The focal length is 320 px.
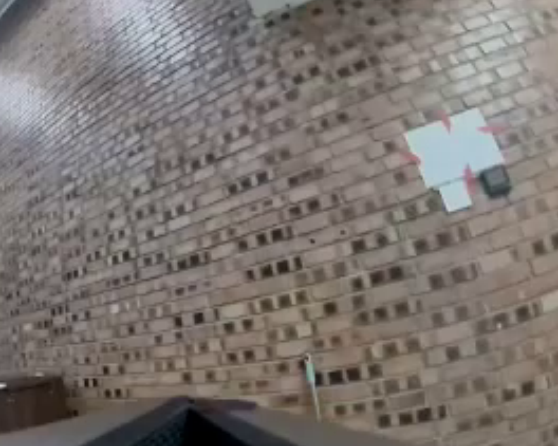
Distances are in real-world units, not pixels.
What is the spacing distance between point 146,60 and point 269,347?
1.64 m

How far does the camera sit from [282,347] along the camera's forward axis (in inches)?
44.97

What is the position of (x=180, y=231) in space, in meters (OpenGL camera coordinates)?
(-0.425, -0.035, -1.347)

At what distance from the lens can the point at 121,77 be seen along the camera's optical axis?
5.441 feet

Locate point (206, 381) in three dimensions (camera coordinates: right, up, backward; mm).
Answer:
(-275, -650, -1191)

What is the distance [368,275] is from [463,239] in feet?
1.11

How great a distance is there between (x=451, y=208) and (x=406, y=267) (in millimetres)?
249

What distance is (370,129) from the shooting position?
1.20m

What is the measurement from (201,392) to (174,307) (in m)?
0.38

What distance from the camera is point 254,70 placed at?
1.39 m

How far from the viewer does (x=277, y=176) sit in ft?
4.15

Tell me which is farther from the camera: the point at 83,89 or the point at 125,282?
the point at 83,89

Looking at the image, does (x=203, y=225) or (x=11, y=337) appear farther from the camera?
(x=11, y=337)

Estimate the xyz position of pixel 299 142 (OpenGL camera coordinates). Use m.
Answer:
(0.084, 0.315, -1.268)

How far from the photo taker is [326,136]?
124.0cm

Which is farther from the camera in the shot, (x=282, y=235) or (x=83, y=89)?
(x=83, y=89)

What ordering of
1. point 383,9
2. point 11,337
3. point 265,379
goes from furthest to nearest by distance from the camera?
point 11,337
point 383,9
point 265,379

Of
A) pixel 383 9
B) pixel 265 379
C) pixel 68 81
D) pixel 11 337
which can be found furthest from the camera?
pixel 68 81

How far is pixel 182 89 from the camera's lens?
1.49 metres

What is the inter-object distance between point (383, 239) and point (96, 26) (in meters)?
2.34

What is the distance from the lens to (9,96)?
2151 mm

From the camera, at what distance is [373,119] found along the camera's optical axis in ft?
3.95

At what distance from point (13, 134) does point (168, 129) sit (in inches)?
66.88
